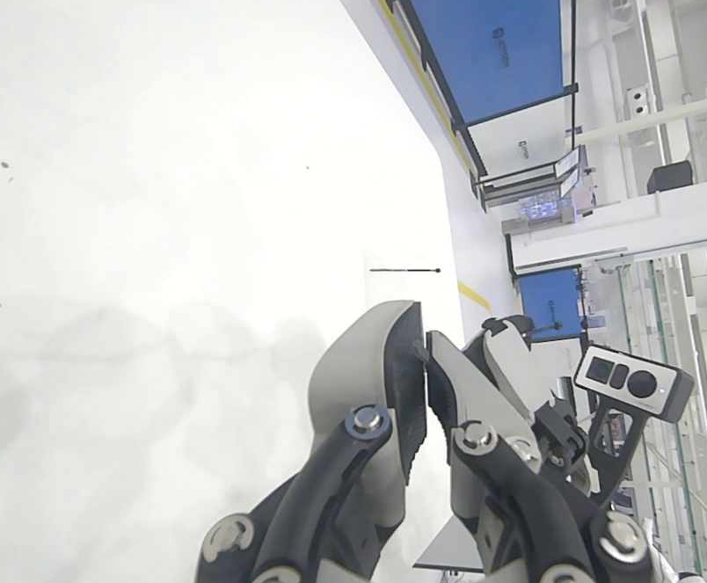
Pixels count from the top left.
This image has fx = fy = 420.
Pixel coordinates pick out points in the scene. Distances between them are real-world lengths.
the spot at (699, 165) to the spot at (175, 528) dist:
558.6 cm
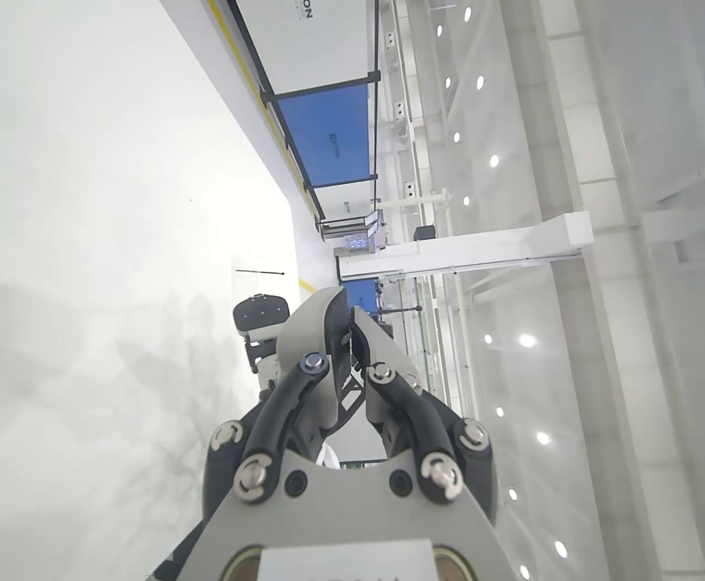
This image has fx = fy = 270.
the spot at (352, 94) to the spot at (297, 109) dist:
49.1 cm
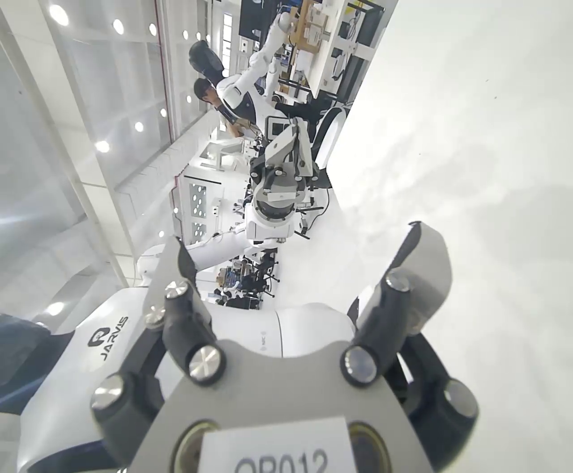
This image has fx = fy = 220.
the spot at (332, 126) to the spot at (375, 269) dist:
163.4 cm
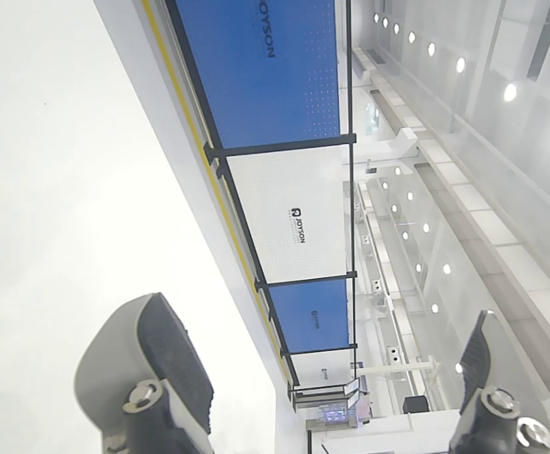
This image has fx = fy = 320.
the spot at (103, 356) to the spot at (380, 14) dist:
947.9 cm
